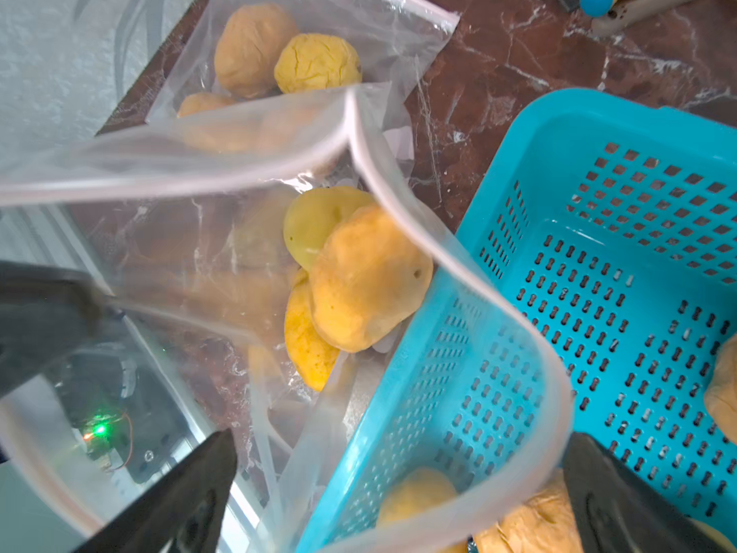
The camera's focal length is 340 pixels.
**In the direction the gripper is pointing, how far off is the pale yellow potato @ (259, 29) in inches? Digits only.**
11.9

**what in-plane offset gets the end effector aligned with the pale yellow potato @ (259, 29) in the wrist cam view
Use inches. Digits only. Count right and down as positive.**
-5.1, -4.7

